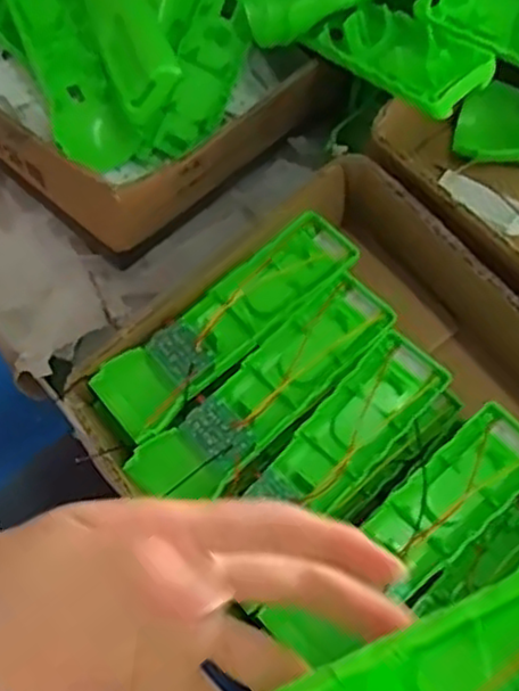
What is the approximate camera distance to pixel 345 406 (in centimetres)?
43.0

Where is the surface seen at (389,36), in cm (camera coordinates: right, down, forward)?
(7.2, -17.5, 48.1)

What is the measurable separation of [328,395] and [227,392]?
0.177 ft

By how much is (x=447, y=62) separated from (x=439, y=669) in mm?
326

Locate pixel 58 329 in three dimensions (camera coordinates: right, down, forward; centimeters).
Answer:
(-13.0, -1.0, 50.1)

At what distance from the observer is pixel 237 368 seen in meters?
0.434

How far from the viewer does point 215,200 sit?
0.539 m

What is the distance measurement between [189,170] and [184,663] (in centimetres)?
29.0

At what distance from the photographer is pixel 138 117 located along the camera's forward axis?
1.521 ft

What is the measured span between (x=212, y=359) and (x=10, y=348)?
0.485 feet

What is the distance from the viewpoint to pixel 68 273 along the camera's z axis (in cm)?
51.9

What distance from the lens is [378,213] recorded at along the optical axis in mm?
452

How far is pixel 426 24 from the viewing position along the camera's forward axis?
45.3 centimetres

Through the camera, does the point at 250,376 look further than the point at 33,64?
No

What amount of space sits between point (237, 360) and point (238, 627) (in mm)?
185

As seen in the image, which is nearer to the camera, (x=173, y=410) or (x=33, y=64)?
(x=173, y=410)

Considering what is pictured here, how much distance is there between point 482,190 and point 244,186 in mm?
151

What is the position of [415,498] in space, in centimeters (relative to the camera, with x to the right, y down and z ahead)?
(7.7, 7.7, 40.4)

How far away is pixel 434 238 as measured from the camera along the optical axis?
0.436 m

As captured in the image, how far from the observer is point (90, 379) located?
436mm
